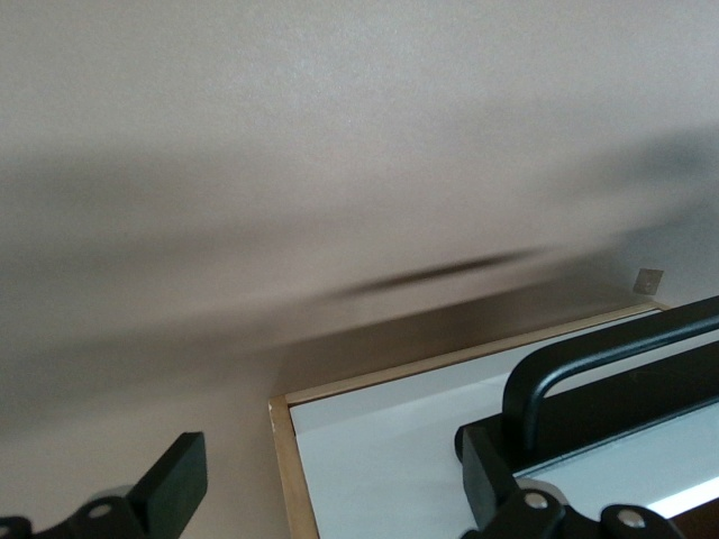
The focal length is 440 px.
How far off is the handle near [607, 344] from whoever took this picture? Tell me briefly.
From where the picture was taken, the handle near [607, 344] is about 19.4 cm away.

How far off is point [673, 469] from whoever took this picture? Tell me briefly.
From where the picture was taken, point [673, 469] is about 19.6 cm away.

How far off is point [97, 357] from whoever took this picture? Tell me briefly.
From where the picture was taken, point [97, 357] is about 25.4 cm away.

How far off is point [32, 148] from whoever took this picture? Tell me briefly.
From where the picture was taken, point [32, 148] is about 21.3 cm away.

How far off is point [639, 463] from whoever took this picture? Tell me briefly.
From where the picture was taken, point [639, 463] is about 19.8 cm away.

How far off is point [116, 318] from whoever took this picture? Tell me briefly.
From where the picture was taken, point [116, 318] is about 25.0 cm away.

